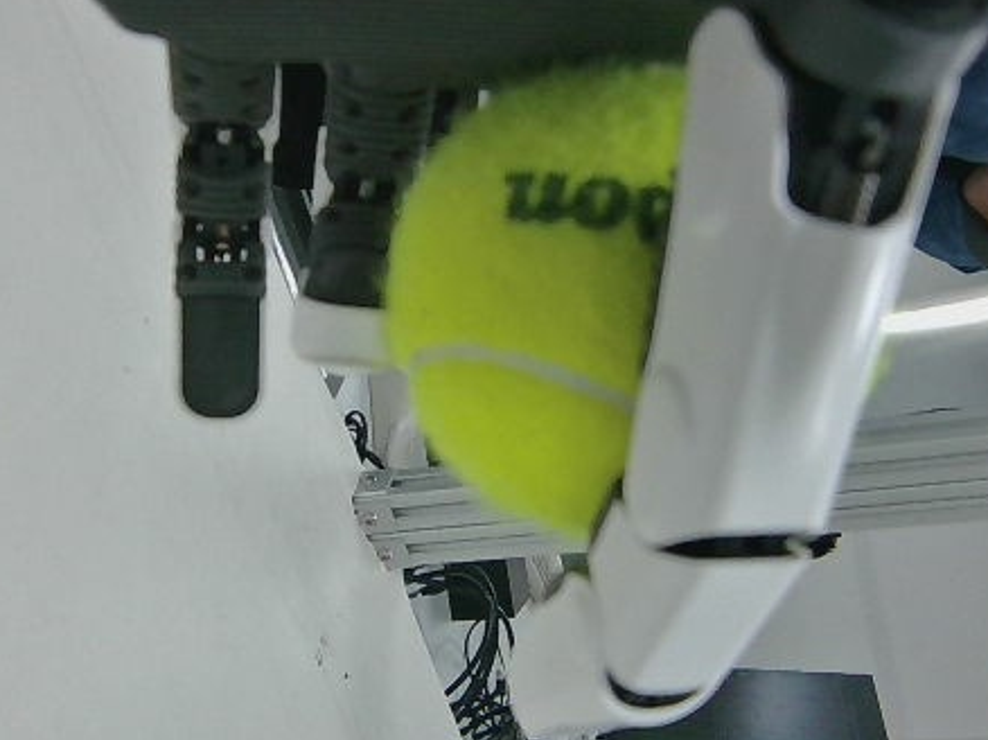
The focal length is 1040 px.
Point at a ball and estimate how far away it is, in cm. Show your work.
Pixel: (544, 314)
Edges: (486, 499), (555, 74)
Size in the image = sqrt((555 - 486)^2 + (499 - 74)^2) = 431 px
Physical size: about 4.5 cm
Distance = focal length * physical size / size in the image = 1040 * 4.5 / 431 = 10.9 cm
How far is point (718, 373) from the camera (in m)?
0.084
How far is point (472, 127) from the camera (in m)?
0.107
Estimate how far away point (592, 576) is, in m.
0.108
